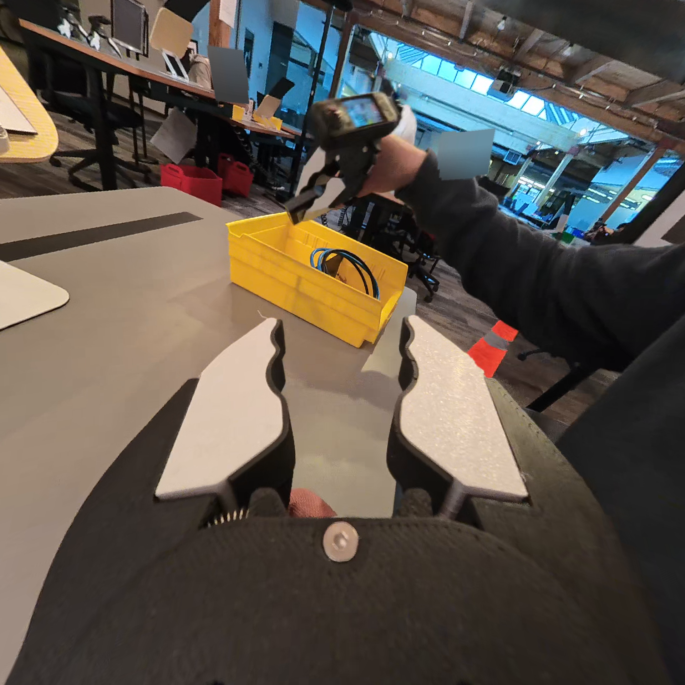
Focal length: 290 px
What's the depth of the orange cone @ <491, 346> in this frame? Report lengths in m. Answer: approximately 1.348 m
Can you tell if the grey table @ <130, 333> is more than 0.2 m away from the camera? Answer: yes
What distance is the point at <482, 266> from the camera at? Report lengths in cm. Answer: approximately 45.3 cm
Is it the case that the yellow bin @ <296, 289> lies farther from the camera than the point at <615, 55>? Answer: no
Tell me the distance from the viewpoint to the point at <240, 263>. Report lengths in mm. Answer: approximately 484 mm
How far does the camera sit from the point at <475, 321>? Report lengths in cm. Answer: approximately 270.3 cm
